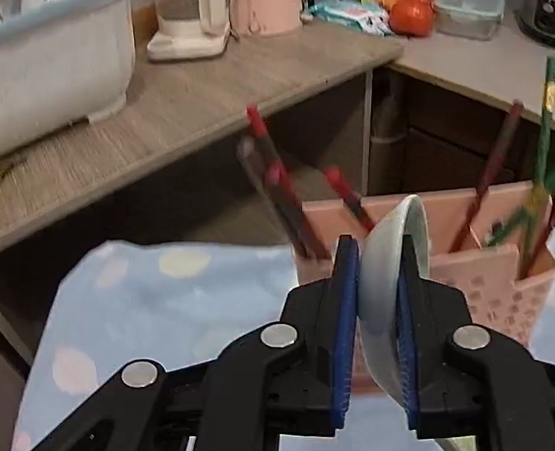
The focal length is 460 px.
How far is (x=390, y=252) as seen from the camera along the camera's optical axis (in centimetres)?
11.3

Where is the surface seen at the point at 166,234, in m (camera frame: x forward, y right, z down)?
(0.917, -0.226, 0.023)

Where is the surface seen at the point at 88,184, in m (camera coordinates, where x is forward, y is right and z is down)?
(0.499, -0.220, -0.037)

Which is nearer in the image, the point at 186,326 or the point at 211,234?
the point at 186,326

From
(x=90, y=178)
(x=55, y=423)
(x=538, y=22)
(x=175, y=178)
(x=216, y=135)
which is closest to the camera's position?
(x=55, y=423)

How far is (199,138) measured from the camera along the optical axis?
1.839 feet

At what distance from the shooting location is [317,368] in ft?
0.258

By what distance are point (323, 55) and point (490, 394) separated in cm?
73.2

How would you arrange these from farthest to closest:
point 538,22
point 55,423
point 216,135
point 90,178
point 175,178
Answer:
point 175,178 → point 538,22 → point 216,135 → point 90,178 → point 55,423

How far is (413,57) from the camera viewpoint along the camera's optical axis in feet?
2.525

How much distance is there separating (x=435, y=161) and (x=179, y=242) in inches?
22.64

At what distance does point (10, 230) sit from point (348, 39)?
64.6 cm

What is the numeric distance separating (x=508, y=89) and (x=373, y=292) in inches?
27.15

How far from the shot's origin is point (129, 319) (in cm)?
41.2

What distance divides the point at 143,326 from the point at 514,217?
329mm

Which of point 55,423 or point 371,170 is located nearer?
point 55,423

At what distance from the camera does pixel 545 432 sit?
5.1cm

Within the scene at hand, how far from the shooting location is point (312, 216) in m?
0.312

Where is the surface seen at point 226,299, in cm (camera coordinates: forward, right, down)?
(42.3, -4.9, 6.9)

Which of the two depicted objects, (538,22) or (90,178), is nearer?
(90,178)

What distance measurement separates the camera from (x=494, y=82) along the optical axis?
677 millimetres

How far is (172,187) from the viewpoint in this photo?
1011 mm

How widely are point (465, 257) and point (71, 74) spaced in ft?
1.638
